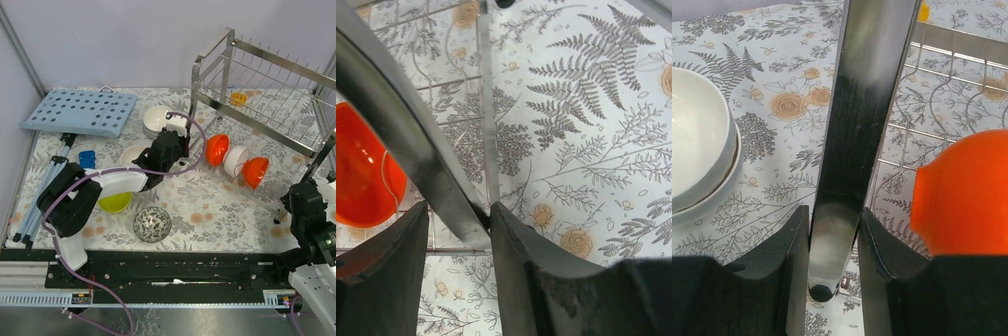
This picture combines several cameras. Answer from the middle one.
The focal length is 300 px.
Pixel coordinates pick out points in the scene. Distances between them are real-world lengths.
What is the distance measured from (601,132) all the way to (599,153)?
20 millimetres

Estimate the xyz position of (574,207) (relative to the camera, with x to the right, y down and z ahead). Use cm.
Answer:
(6.4, 3.7, 29.3)

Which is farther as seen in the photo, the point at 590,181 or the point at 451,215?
the point at 590,181

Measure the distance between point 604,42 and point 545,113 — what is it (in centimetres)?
8.9

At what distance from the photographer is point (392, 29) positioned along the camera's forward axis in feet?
1.241

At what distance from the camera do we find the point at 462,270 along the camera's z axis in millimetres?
306

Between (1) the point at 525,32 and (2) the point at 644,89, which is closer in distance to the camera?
(2) the point at 644,89

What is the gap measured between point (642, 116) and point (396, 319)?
10.97 inches

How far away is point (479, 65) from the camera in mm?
339

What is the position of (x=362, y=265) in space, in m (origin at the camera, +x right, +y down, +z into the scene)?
(-0.034, 0.024, 0.070)

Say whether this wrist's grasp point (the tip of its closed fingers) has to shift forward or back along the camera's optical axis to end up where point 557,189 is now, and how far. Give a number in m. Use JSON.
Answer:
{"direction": "forward", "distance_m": 0.151}

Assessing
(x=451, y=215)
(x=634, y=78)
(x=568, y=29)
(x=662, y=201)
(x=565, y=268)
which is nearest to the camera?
(x=565, y=268)

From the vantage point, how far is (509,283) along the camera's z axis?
0.302ft

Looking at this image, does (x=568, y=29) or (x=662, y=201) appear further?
(x=568, y=29)

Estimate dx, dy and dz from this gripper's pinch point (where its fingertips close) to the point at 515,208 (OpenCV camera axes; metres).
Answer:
(0.033, 0.020, 0.157)

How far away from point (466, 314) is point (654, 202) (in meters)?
0.203

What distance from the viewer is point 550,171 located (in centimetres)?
30.3

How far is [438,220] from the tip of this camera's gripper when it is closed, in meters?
0.186

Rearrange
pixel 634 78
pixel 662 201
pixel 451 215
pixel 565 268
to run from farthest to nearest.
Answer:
pixel 634 78, pixel 662 201, pixel 451 215, pixel 565 268

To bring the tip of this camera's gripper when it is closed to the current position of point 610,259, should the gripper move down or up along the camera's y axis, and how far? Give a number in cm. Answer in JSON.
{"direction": "down", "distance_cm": 6.0}

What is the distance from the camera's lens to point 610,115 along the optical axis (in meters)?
0.299

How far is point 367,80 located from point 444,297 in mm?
274

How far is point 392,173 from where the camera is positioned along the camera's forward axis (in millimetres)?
294

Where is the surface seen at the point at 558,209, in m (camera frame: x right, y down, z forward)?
(0.050, 0.039, 0.296)

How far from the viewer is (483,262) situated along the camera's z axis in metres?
0.303

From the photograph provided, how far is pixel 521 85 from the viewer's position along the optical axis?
1.065 ft

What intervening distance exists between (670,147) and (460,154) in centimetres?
19.5
